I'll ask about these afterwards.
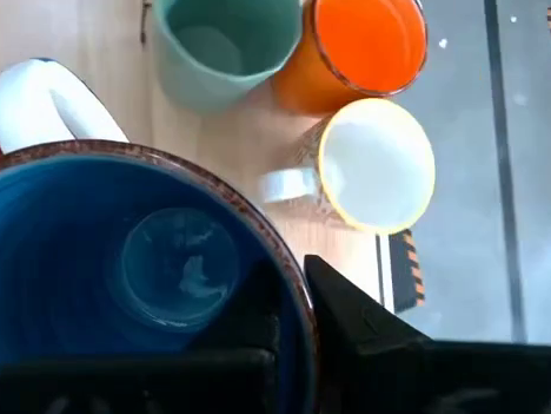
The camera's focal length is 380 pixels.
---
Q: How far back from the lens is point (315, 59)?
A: Point (315, 59) sits about 10.0 inches away.
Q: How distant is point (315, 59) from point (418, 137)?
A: ~3.4 inches
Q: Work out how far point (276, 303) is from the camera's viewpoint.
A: It's 3.0 inches away.
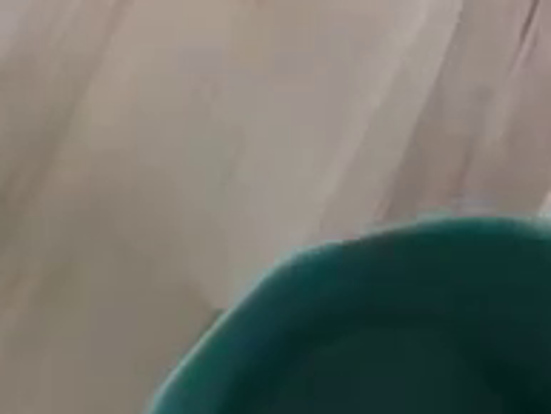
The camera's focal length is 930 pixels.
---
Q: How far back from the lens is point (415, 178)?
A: Approximately 8.9 inches.
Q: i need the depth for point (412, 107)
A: Looks like 9.0 inches.
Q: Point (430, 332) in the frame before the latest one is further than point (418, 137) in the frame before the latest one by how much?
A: My estimate is 50.1 inches.
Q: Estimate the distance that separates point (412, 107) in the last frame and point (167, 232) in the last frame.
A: Estimated: 2.6 inches.
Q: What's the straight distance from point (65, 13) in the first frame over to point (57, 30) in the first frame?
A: Roughly 0.7 inches.
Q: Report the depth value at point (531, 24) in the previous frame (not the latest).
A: Maybe 72.4 inches.
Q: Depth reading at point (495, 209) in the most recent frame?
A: It's about 8.9 inches away.
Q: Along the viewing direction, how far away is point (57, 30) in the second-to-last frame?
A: I'd estimate 12.3 inches.
